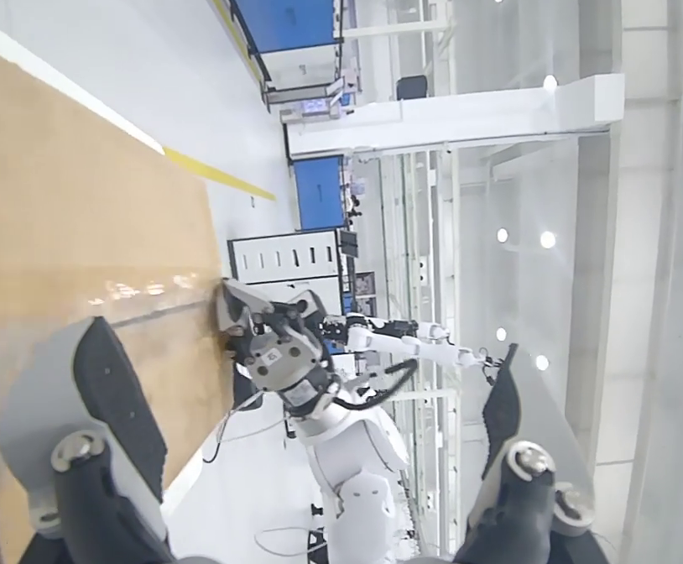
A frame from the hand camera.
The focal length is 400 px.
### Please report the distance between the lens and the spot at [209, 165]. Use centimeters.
289.9 centimeters

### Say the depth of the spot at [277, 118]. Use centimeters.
620.5 centimeters

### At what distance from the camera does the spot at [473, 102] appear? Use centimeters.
645.5 centimeters

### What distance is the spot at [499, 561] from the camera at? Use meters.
0.063 meters

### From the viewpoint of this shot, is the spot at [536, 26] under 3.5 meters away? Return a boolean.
false

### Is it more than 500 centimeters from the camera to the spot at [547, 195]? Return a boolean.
true

